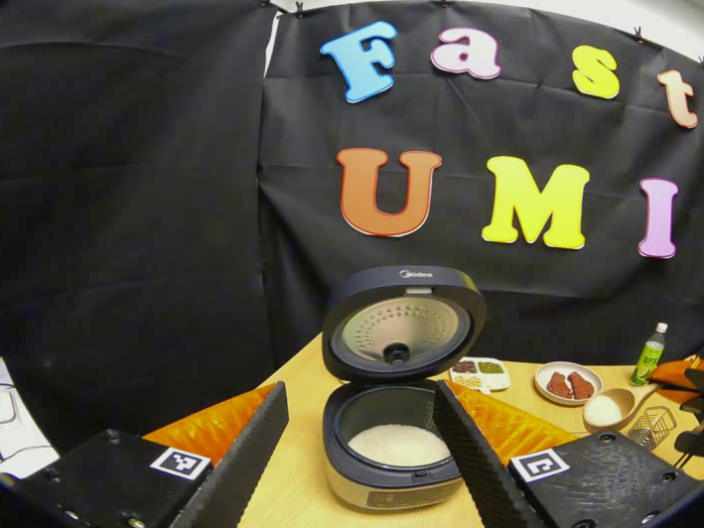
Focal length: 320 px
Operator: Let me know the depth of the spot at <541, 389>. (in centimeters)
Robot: Around 61 centimeters.
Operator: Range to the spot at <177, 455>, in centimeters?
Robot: The spot at <177, 455> sits about 7 centimeters away.
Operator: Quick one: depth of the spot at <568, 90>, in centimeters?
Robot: Roughly 68 centimeters.
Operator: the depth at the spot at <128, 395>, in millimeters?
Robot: About 703 millimeters from the camera.
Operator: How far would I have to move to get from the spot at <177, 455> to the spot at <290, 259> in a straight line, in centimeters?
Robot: Around 103 centimeters, point to point.
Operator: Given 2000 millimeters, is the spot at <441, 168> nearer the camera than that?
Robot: yes
